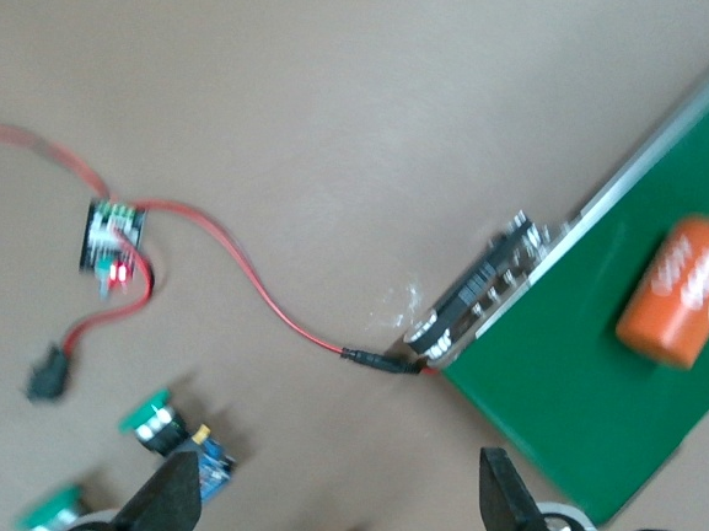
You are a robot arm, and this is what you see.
[request] If a flashlight at the black connector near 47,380 were aimed straight at the orange cylinder near 683,294, which way across the photo would its beam point, left or right?
(A) right
(B) left
[reply] (A) right
[request] Viewing this photo on a small screen that starts at the top and scrolls down, which of the orange cylinder near 683,294 or the black connector comes into view last?
(A) the black connector
(B) the orange cylinder
[reply] (A) the black connector
[request] If the black connector were slid straight up to the top edge of the photo, would it still be in the right half?
(A) yes
(B) no
[reply] (B) no
[request] Scanning the image from left to right, would you reach the orange cylinder near 683,294 before or after the gripper?
(A) after
(B) before
[reply] (A) after
[request] With y growing downward, would a filter keeping objects whose y is greater than the y of the orange cylinder near 683,294 keep the black connector?
(A) yes
(B) no
[reply] (A) yes
